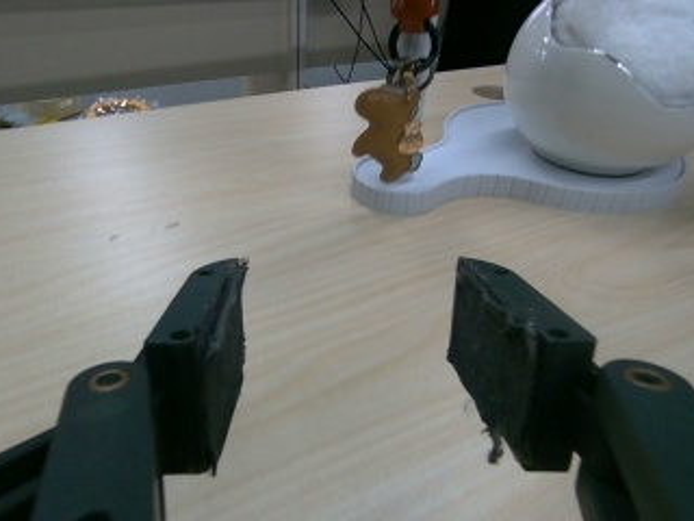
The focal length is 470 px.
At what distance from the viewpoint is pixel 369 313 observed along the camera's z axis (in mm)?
221

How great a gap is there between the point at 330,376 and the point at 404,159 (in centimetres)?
15.0

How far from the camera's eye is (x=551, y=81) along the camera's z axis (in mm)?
285

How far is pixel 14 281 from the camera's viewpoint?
8.59 inches

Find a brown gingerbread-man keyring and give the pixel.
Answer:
[384, 131]

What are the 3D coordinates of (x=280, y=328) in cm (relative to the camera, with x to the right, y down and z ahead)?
(-3.0, 3.0, 20.8)

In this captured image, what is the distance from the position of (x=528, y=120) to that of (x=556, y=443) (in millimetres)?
278

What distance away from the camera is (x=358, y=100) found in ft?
0.876

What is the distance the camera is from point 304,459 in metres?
0.160

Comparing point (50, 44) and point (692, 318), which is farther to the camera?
point (50, 44)

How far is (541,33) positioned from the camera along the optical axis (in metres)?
0.290

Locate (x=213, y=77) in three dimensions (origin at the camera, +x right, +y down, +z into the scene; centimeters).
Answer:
(-43.6, -59.8, 150.3)

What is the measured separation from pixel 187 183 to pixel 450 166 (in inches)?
6.89

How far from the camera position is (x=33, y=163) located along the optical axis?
1.042ft

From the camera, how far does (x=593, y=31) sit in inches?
10.60

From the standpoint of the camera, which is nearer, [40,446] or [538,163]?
[40,446]

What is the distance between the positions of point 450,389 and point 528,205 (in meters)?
0.168

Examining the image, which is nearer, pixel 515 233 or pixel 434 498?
pixel 434 498
